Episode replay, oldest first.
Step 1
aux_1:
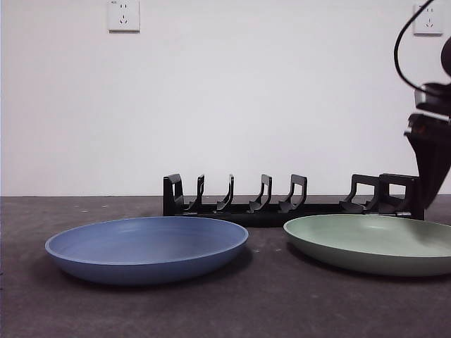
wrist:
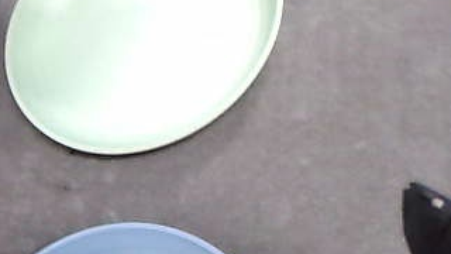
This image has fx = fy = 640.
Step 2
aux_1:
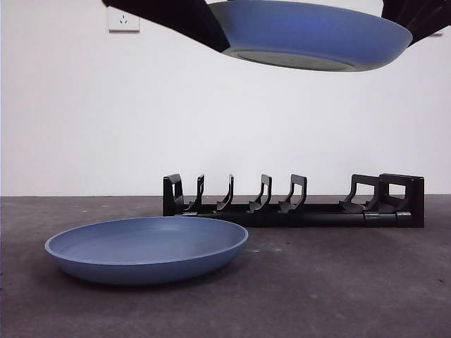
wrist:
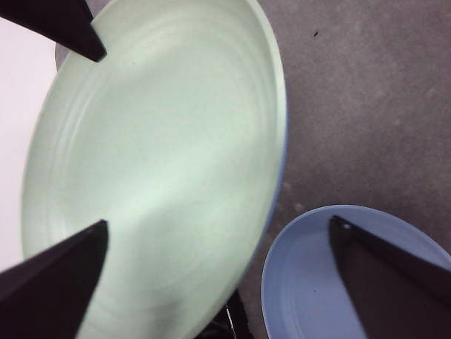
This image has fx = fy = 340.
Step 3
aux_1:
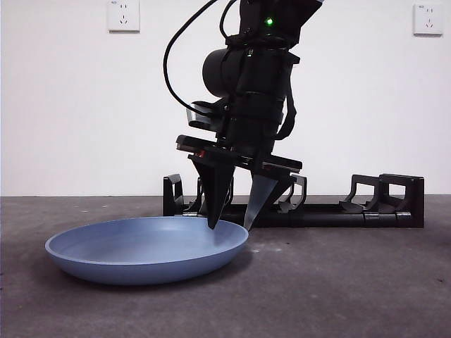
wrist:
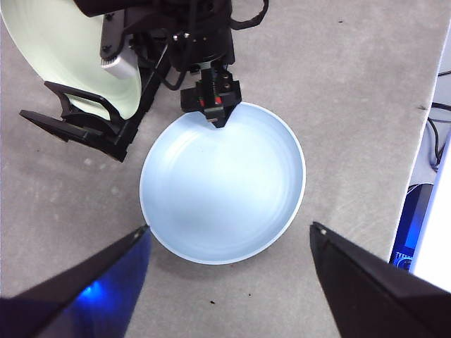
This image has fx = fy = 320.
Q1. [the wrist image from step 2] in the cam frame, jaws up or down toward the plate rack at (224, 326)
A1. Looks like down.

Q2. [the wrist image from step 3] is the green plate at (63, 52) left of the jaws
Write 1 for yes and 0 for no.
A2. 1

